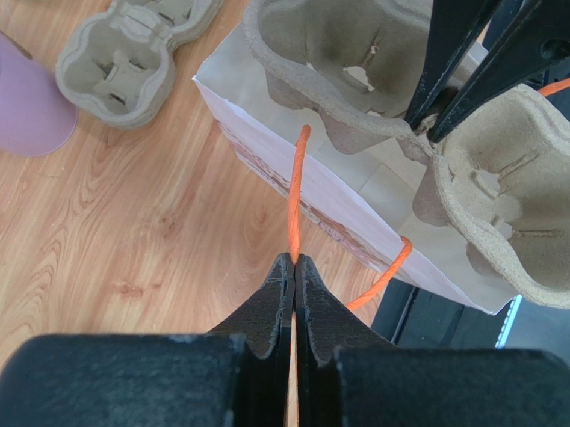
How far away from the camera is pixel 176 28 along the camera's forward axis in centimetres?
41.3

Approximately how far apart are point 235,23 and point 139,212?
0.849 feet

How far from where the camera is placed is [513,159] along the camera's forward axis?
0.215 meters

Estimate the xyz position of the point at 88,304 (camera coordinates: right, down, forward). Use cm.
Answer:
(-23.1, 10.6, 46.1)

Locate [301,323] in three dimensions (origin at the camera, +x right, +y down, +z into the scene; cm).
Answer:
(0.4, 2.4, 8.5)

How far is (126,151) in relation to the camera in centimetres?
47.0

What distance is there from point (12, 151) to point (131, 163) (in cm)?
12.4

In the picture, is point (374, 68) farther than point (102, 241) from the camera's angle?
No

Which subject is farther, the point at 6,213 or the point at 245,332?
the point at 6,213

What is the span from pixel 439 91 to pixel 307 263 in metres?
0.089

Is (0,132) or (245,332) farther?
(0,132)

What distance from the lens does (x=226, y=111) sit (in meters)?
0.222

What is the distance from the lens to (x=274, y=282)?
0.364 feet

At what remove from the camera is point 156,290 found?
466mm

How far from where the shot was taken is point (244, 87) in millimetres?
218

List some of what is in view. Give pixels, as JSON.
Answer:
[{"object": "orange cord handle", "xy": [296, 196]}]

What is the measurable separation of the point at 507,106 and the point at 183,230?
0.368m

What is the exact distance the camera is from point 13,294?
18.00 inches
